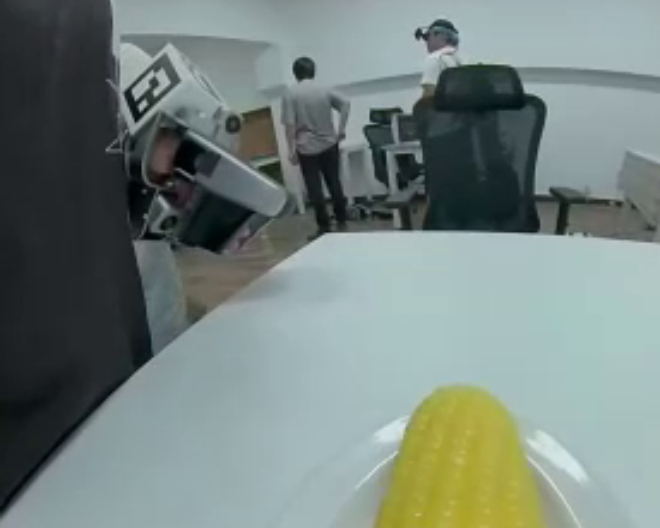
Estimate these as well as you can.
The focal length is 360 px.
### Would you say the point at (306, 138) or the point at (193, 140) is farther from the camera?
The point at (306, 138)

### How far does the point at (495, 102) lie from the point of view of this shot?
1.32 m

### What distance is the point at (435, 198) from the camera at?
1.48 m

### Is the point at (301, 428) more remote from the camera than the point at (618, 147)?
No

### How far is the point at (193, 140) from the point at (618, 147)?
4.31 m

